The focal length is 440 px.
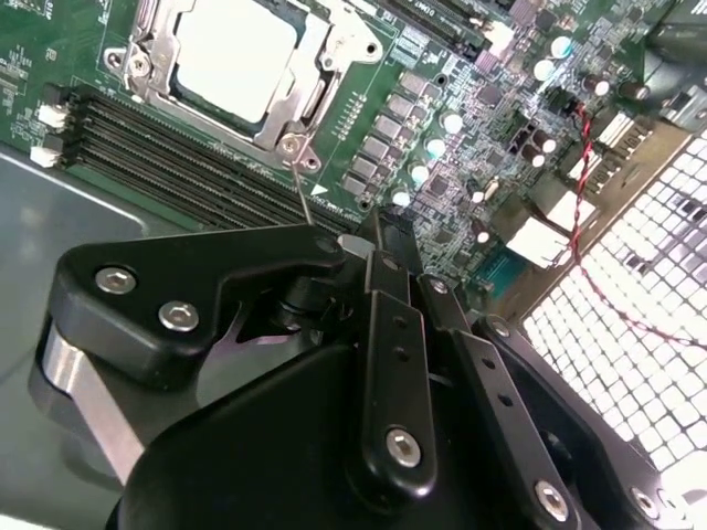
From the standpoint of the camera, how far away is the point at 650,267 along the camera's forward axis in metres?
0.15

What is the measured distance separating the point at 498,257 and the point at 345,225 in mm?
79

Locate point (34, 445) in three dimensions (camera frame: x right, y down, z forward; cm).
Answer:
(-8.7, 5.0, 11.9)

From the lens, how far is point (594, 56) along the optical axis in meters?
0.18

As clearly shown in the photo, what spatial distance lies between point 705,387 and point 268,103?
0.18 meters

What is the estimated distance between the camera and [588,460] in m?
0.09

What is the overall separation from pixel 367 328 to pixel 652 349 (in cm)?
10.6

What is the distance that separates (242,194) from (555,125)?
0.15m

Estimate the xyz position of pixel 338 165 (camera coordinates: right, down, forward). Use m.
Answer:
(-0.007, -0.046, 0.205)

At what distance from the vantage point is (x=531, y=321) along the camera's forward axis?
19.6cm

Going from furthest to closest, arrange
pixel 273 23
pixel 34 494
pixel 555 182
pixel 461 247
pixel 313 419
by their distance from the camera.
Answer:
pixel 461 247 > pixel 555 182 > pixel 273 23 > pixel 34 494 > pixel 313 419

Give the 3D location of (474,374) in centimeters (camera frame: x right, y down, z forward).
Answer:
(2.4, 2.2, 8.7)

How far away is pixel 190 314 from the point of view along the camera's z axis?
73 millimetres

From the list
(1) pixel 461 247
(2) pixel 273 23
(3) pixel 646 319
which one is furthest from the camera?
(1) pixel 461 247

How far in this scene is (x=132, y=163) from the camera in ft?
0.67

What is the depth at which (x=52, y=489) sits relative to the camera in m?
0.11

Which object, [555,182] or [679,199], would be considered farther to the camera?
[555,182]

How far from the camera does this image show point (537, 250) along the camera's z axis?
191 mm

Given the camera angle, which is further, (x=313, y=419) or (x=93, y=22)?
(x=93, y=22)

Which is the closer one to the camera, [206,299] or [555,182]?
[206,299]

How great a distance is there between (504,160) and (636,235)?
0.213ft

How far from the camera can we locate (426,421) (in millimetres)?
70

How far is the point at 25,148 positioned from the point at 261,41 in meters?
0.13
